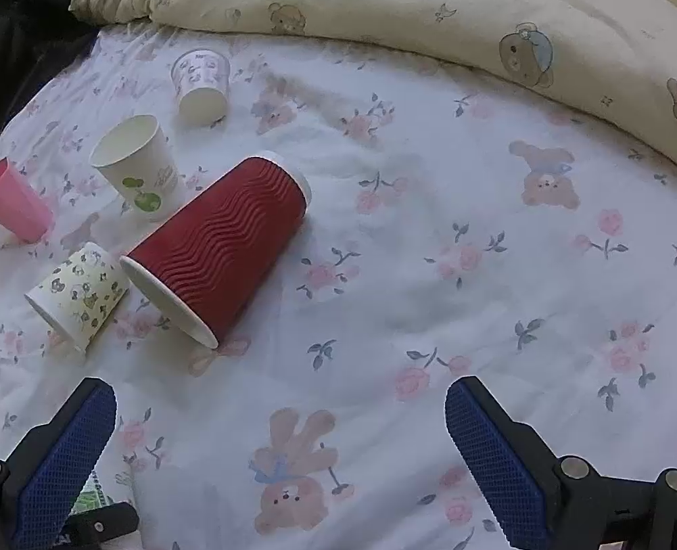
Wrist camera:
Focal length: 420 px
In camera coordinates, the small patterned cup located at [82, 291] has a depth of 265 mm.
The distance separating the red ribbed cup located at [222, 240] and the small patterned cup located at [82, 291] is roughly 124 mm.
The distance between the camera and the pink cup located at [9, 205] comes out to 339 mm.
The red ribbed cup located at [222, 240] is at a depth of 244 mm.
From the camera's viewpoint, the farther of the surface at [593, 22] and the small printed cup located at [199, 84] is the small printed cup located at [199, 84].
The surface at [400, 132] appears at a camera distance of 325 mm.
